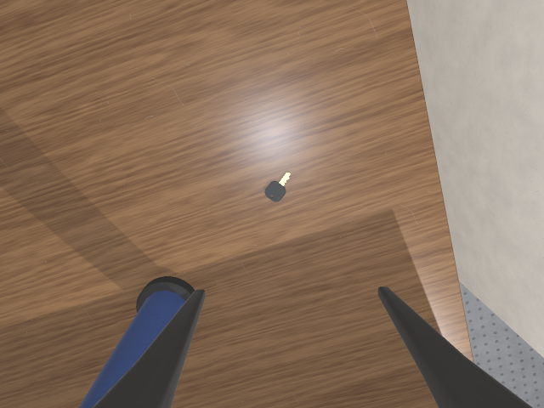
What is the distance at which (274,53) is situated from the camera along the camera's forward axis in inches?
15.79

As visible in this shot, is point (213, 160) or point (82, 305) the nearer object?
point (213, 160)

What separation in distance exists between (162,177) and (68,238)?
170 mm

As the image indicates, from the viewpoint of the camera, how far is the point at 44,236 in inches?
18.37

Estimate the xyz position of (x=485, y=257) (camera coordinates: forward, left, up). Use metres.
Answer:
(0.990, -0.653, -0.162)

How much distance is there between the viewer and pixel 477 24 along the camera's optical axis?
2.342 feet

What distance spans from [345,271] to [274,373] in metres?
0.215

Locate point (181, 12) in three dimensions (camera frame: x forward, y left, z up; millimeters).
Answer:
(388, 108, 229)

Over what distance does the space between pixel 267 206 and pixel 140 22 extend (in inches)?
10.93

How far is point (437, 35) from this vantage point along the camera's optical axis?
2.873 ft

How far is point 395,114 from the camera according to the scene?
16.64 inches

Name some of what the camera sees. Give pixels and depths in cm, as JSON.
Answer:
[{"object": "key", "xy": [277, 189], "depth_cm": 44.6}]

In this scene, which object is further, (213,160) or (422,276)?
(422,276)

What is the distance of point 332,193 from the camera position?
45.2cm

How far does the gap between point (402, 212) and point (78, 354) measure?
553mm

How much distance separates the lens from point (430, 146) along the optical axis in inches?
17.11

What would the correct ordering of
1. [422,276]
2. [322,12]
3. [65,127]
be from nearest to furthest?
[322,12] → [65,127] → [422,276]

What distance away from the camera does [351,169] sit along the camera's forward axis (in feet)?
1.452
